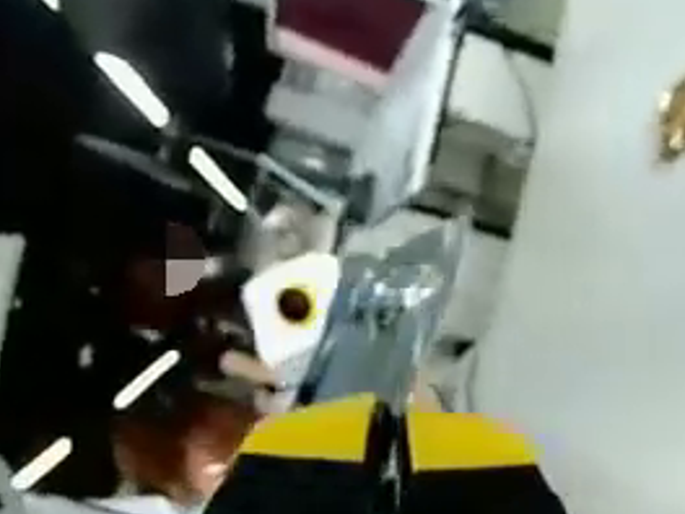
Does the spot at pixel (x=27, y=281) or the spot at pixel (x=294, y=141) sit farther from the camera? Answer: spot at pixel (x=294, y=141)
distance from camera to the spot at pixel (x=590, y=312)? Answer in millimetres. Leave out the unit. Answer: 386
How far away from the viewer does the spot at pixel (x=657, y=27) sit? Answer in millimetres. Leave out the unit. Answer: 365
How far from the camera would you say the spot at pixel (x=569, y=22) is? Answer in millimetres. Leave out the unit. Answer: 572
What is the depth value of the spot at pixel (x=613, y=1)? Answer in millimetres. Leave out the unit. Answer: 459
